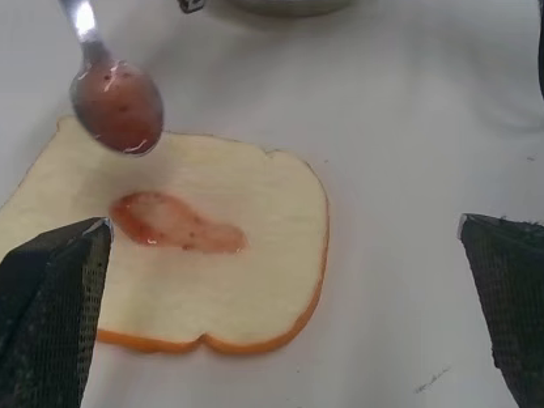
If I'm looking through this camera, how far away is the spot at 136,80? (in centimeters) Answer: 16.8 cm
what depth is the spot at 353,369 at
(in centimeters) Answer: 17.1 cm
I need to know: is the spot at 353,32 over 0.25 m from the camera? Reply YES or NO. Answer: YES
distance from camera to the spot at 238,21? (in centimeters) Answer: 34.2 cm
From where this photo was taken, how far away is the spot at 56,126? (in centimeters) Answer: 26.1 cm
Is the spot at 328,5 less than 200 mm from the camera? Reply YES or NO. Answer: NO
